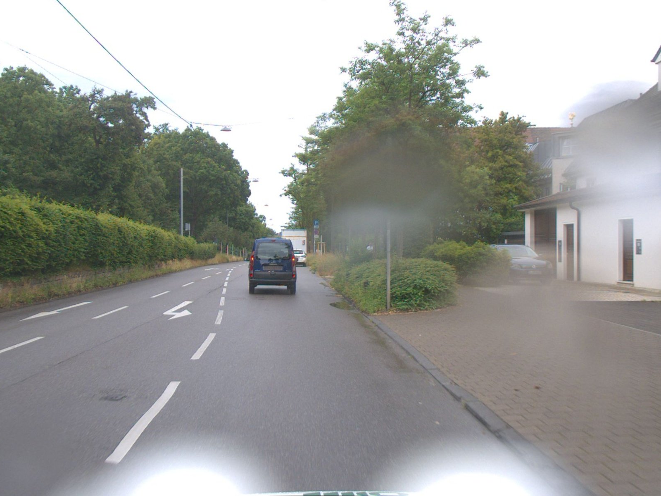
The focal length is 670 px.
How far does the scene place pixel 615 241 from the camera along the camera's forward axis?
24863 mm

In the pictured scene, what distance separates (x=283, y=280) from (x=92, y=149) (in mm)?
26301

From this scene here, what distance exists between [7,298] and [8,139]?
87.0ft

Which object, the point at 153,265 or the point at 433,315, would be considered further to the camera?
the point at 153,265

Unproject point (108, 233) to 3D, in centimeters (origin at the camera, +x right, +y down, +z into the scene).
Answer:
(-884, -54, 2643)

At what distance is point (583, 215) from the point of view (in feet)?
90.7

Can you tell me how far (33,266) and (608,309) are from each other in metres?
15.7

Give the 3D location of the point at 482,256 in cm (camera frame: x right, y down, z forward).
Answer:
(502, 27, 2212)

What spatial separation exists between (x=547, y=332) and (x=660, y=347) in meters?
1.77

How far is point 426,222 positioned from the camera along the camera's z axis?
114ft

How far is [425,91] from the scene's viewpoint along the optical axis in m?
17.8

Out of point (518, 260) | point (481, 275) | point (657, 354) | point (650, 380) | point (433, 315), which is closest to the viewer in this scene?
point (650, 380)

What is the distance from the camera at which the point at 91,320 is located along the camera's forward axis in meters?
13.8

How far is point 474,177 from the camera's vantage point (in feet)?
128

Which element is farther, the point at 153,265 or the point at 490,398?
the point at 153,265

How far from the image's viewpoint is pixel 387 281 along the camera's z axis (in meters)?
16.3

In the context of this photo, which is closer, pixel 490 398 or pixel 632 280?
pixel 490 398

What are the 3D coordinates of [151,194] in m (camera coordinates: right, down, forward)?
(-18.01, -5.10, 67.03)

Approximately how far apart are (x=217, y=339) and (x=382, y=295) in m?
5.72

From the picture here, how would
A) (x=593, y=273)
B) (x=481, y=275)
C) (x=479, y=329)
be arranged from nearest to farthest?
1. (x=479, y=329)
2. (x=481, y=275)
3. (x=593, y=273)

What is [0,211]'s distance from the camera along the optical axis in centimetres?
1720

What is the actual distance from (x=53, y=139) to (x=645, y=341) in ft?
153

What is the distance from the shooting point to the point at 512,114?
144 feet
